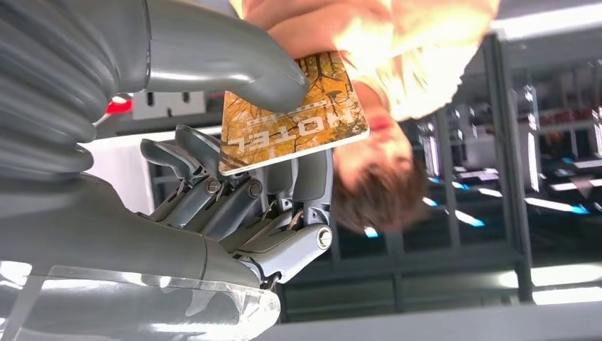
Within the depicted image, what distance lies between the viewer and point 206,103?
90.0 centimetres

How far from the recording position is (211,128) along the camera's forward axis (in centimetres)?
88.1
